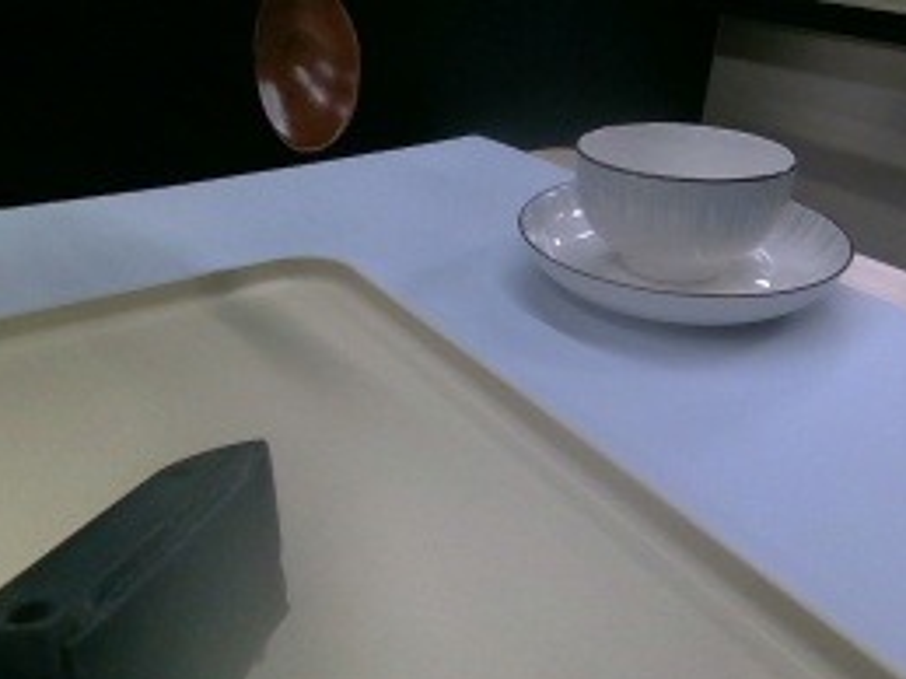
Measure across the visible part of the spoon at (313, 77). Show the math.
Real span ≈ 3.8 cm
Opposite edges: (257, 77), (358, 77)
Apparent span = 358 − 257 = 101 px
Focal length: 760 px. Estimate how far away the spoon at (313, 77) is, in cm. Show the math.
Depth = focal length × real span / apparent span = 760 × 3.8 / 101 = 28.6 cm
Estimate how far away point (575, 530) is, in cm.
25.4
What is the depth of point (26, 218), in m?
0.470
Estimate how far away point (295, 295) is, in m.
0.386
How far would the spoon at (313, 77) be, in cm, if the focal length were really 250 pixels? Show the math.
Depth = focal length × real span / apparent span = 250 × 3.8 / 101 = 9.4 cm
